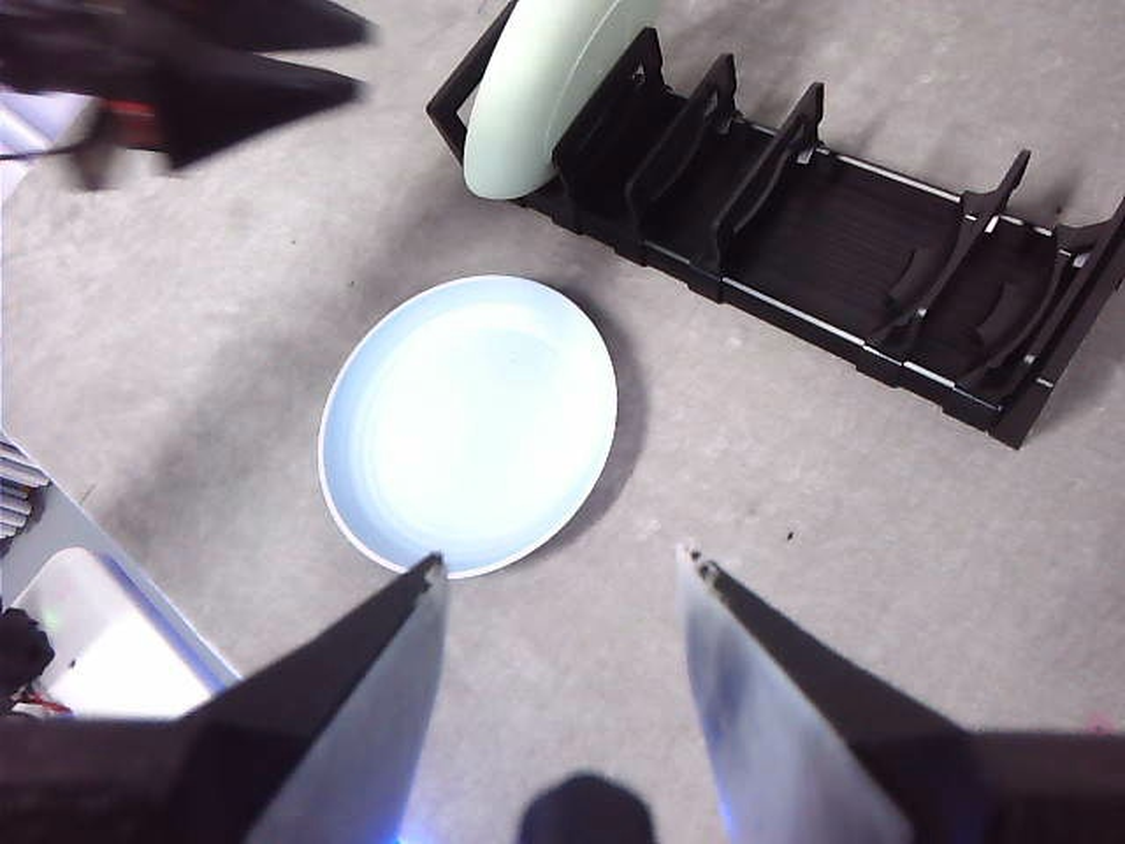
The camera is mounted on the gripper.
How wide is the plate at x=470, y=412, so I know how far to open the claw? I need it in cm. 19.9 cm
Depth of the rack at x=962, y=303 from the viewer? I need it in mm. 442 mm
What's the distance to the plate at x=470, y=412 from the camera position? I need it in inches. 20.3 in
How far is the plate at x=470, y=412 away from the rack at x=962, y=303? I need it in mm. 299 mm
